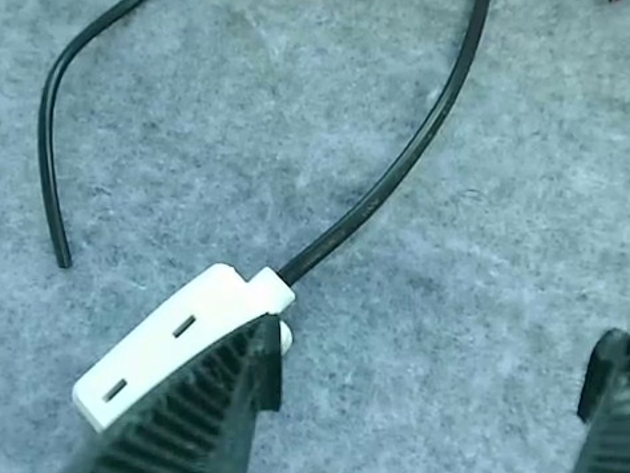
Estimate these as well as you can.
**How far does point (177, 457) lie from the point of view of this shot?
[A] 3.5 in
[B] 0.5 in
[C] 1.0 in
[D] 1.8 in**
[A] 3.5 in

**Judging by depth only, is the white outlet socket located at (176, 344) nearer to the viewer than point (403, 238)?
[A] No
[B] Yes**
[B] Yes

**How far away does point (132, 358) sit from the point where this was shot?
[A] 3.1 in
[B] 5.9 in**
[B] 5.9 in

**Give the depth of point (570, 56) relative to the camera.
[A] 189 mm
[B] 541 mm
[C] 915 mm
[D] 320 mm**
[A] 189 mm

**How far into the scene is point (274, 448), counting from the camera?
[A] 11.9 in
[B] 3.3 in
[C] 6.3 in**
[C] 6.3 in

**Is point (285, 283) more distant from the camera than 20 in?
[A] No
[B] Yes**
[A] No

